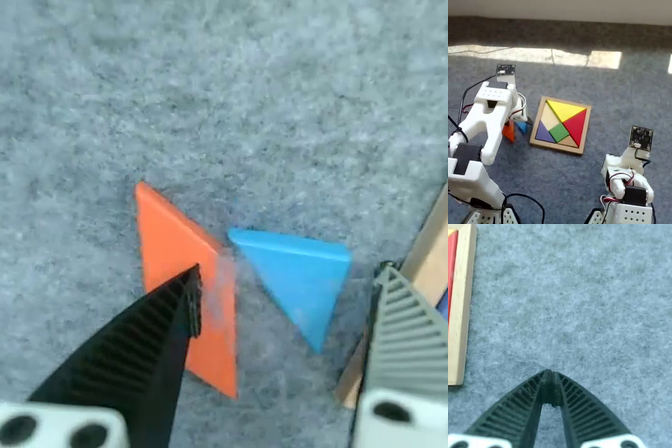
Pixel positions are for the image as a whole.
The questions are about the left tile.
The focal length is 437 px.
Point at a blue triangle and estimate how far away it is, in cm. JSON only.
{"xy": [299, 274], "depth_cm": 12.1}
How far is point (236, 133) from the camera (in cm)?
11.4
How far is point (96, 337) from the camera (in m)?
0.097
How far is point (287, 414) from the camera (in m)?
0.153
